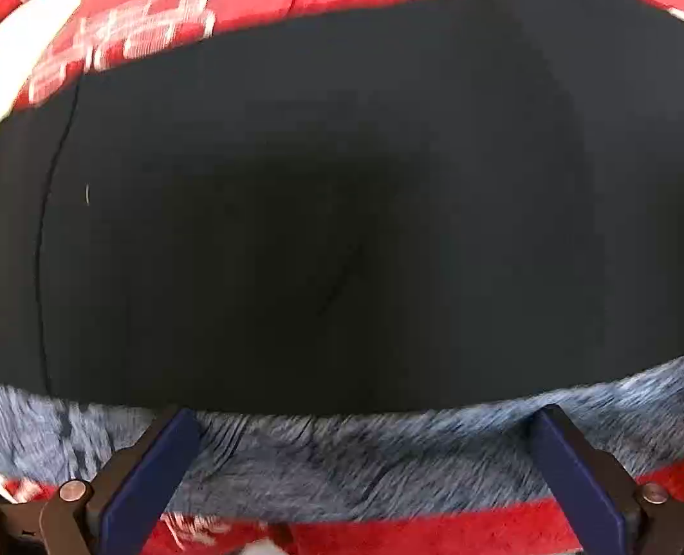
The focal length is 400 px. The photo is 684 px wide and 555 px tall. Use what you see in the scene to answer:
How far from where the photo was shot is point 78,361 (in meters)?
0.117

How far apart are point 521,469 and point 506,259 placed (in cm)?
6.5

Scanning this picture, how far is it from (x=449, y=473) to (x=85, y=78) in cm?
24.3

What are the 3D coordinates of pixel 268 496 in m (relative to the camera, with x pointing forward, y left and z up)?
(0.108, 0.023, -0.067)

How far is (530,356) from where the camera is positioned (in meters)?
0.106

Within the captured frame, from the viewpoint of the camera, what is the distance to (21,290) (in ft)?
0.410

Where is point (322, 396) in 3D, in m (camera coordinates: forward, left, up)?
(0.109, 0.006, -0.034)

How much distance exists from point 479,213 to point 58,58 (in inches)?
12.65

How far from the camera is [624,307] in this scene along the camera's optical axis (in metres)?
0.105

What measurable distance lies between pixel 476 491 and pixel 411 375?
0.143 feet

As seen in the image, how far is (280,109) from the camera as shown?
0.424ft

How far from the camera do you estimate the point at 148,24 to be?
0.707 feet

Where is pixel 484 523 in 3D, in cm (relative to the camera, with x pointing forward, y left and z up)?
(10.7, -4.6, -8.1)

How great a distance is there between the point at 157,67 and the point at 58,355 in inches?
5.00

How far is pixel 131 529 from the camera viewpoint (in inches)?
2.56

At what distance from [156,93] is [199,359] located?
111mm

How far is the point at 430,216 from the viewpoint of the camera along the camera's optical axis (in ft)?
0.378

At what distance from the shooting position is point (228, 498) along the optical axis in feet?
0.356
